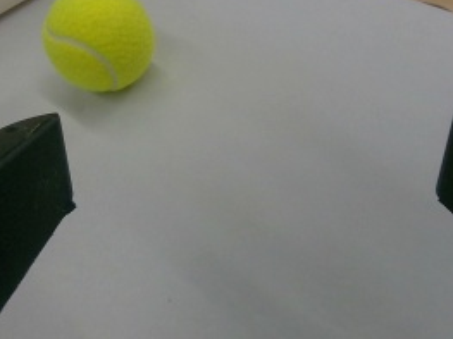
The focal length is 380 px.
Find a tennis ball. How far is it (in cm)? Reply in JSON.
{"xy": [99, 36], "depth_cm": 21.0}
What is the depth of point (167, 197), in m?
0.205
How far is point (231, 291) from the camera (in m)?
0.172
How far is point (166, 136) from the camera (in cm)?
23.1
